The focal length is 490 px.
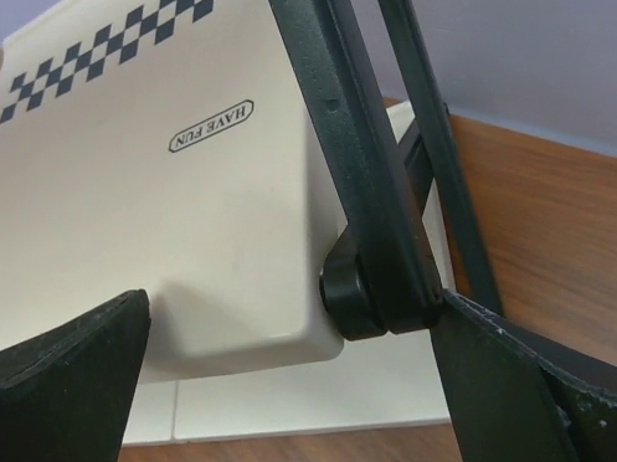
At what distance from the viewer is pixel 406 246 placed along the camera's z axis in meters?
0.12

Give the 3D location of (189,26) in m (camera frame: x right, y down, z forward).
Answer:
(-0.053, -0.090, 0.215)

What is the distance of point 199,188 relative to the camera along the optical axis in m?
0.16

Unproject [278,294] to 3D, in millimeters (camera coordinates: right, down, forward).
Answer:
(-8, 17, 130)

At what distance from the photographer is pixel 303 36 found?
106 millimetres

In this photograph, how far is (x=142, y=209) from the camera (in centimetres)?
17.3

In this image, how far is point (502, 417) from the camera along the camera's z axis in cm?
9.8

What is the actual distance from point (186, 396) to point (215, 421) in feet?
0.12

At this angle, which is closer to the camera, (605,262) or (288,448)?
(605,262)

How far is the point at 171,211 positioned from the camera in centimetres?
16.5

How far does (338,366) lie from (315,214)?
223 millimetres

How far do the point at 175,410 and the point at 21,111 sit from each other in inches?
10.32

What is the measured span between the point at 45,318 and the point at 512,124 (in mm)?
352

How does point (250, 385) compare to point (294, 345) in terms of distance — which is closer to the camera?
point (294, 345)

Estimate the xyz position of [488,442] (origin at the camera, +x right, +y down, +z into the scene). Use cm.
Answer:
(3.9, 4.6, 10.5)

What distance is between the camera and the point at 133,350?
13.2 centimetres

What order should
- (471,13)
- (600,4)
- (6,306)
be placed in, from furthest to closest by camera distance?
(471,13), (600,4), (6,306)

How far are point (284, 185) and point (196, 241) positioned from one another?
0.110 feet

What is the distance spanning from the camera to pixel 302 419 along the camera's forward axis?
33.6 centimetres

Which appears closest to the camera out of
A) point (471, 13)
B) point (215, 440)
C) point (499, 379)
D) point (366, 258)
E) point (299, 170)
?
point (499, 379)

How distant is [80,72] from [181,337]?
6.92 inches

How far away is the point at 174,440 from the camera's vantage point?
40.2 centimetres
